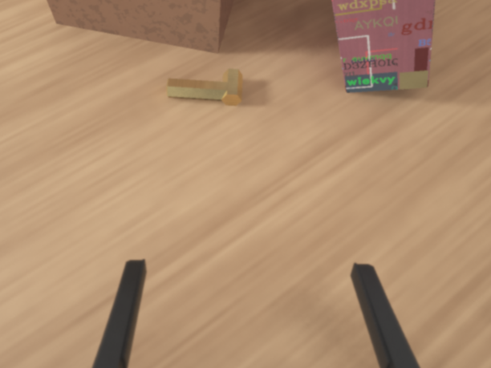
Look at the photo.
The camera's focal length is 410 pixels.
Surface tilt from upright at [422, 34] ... 0 deg
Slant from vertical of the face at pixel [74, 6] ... 0 deg
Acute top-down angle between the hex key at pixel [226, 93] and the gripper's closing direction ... 3 deg
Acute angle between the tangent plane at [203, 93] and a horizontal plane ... 60 deg
